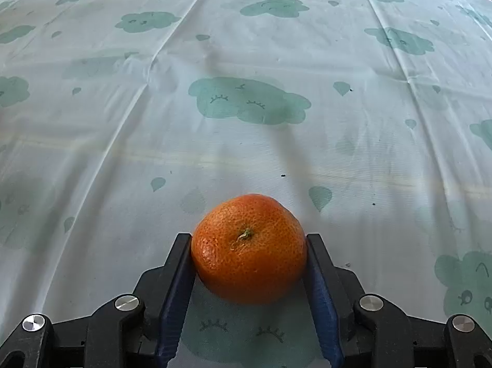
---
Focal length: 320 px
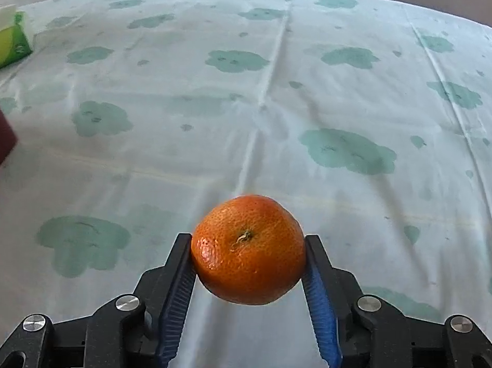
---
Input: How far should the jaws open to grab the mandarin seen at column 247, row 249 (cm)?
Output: ~3.8 cm
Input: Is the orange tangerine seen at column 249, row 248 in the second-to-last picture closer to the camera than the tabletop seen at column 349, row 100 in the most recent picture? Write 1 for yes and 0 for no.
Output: 1
